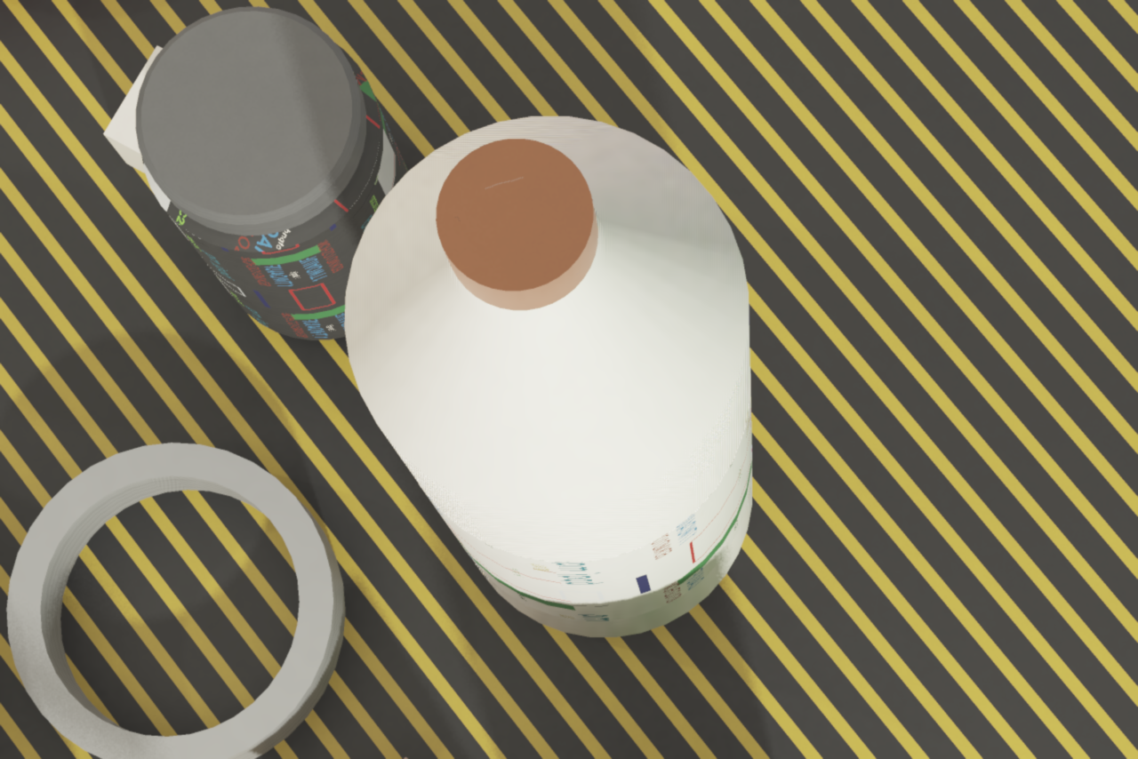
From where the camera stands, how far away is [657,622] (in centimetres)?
81.2

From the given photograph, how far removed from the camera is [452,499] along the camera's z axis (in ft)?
2.036

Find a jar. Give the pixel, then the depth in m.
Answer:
(268, 160), 0.722 m

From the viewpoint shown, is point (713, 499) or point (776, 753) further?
point (776, 753)

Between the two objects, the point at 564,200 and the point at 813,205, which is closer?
the point at 564,200

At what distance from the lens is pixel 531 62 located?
0.861m

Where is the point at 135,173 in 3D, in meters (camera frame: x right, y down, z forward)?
(-0.134, -0.064, 0.862)

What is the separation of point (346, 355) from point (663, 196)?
27.6 cm

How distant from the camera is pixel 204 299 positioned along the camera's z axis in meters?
0.852

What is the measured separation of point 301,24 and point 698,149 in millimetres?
166

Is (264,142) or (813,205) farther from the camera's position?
(813,205)

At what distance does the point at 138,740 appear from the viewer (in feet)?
2.628

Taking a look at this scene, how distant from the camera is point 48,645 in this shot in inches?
32.00

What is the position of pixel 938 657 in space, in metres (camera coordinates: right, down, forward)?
(0.108, 0.081, 0.815)

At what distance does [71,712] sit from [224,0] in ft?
0.747

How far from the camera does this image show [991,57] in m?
0.851

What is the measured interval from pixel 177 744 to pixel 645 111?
0.237m

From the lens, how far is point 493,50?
86.2 centimetres
